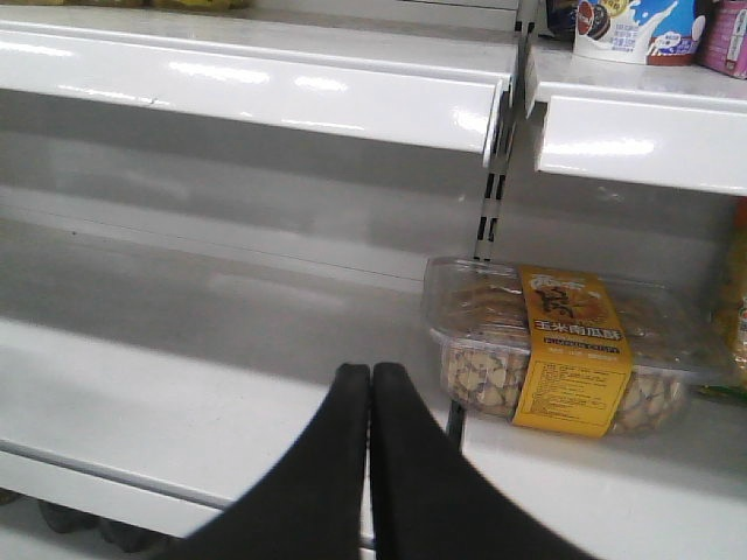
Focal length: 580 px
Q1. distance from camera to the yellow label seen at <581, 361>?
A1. About 17.1 in

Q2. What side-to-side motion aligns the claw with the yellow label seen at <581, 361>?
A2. Right by 6.3 in

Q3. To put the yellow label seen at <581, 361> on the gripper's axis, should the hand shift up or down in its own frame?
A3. Down

